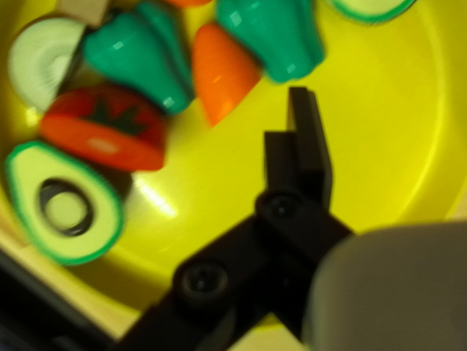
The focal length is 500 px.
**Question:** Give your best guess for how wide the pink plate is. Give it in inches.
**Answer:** Pink plate not found.

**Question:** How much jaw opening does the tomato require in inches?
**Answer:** ~2.1 inches.

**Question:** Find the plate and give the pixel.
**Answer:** (385, 124)

